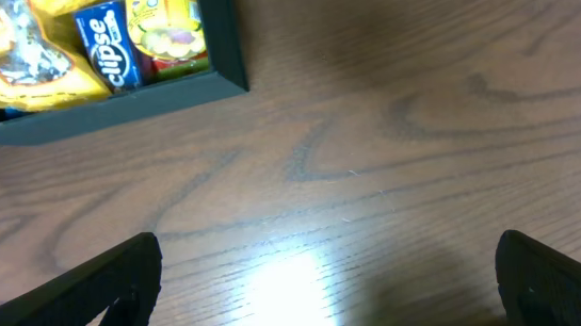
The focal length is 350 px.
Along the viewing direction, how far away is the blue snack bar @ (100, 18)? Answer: 25.4 cm.
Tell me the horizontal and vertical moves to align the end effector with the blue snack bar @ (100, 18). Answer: Left: 16.7 cm and up: 4.2 cm.
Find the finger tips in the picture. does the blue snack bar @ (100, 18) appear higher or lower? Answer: Higher.
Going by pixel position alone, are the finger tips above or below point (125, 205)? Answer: Below.
